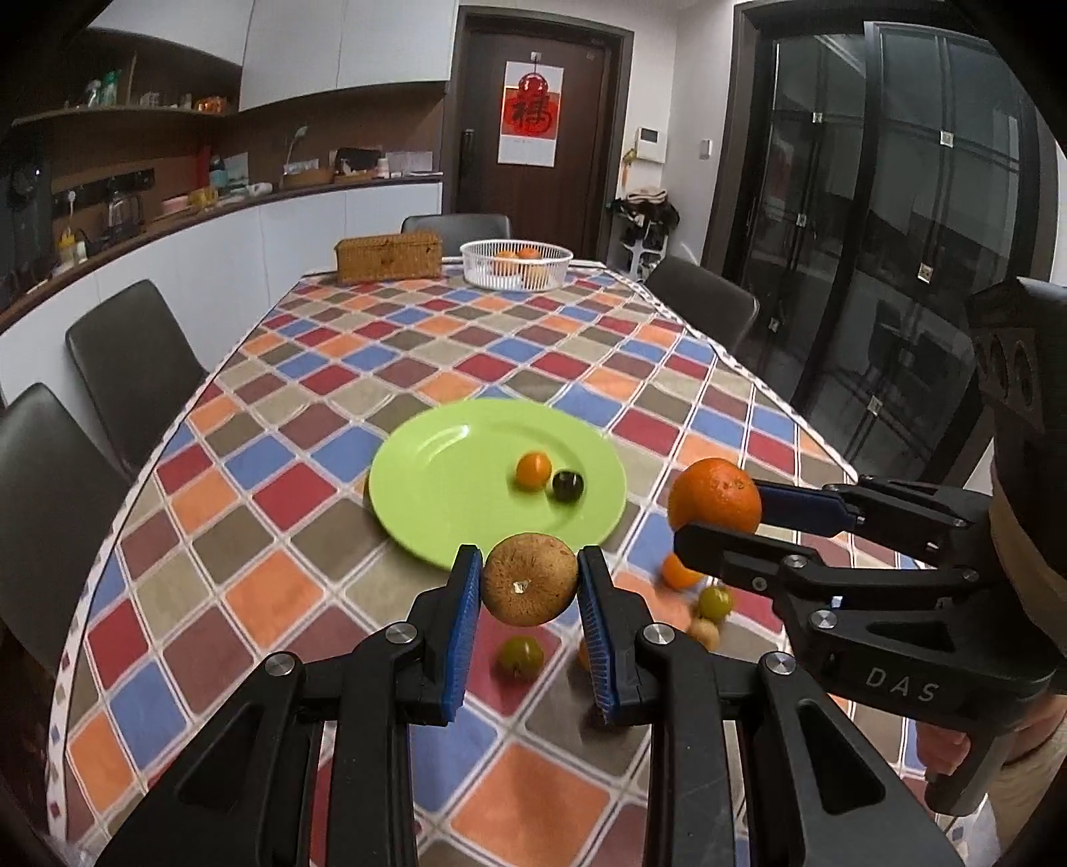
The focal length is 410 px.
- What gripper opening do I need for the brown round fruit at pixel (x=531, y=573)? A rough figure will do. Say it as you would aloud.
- Twenty-five millimetres.
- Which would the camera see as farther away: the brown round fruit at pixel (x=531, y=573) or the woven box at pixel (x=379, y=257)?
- The woven box.
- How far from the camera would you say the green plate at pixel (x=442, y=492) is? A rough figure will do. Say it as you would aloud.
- Three hundred forty-one millimetres.
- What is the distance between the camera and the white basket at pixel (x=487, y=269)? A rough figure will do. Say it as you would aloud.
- Eight hundred seven millimetres.
